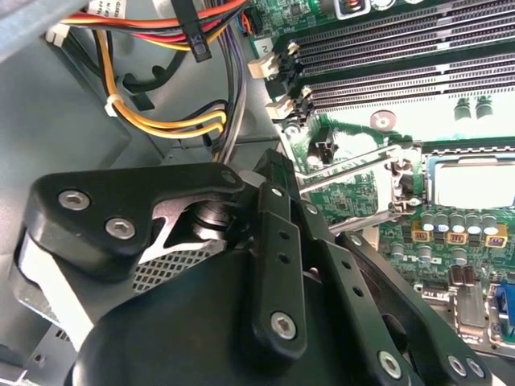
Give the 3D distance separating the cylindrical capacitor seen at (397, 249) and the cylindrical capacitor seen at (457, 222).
5.1 cm
